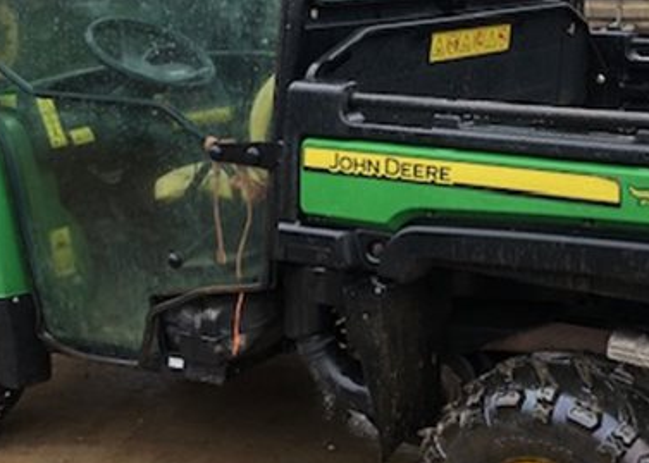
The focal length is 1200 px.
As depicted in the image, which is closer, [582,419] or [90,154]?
[582,419]

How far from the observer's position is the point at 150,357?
3.43 metres

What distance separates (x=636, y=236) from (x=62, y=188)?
1774 millimetres

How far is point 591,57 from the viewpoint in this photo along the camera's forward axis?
4177 millimetres

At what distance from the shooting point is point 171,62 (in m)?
3.22

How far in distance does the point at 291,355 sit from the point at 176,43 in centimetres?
151

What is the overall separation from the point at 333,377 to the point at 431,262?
0.55 metres

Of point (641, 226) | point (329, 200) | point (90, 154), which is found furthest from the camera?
point (90, 154)

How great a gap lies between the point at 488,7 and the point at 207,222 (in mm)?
1125

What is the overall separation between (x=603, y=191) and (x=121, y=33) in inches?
59.3

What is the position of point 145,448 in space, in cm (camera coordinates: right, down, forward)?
(-58, 70, 402)

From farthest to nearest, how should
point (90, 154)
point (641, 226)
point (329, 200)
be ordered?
point (90, 154) > point (329, 200) > point (641, 226)

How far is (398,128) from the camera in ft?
8.96

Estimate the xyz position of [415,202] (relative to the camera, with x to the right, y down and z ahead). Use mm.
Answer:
(207, -66, 2722)

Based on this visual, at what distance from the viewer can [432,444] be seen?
2786 mm

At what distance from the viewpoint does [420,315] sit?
9.75 ft

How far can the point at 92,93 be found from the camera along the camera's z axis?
11.1 ft

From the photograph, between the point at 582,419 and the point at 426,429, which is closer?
the point at 582,419

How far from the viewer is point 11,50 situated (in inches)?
142

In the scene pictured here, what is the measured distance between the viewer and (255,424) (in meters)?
4.15

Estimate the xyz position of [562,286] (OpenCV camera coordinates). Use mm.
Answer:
(524, 122, 2624)

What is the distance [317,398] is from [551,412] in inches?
72.4
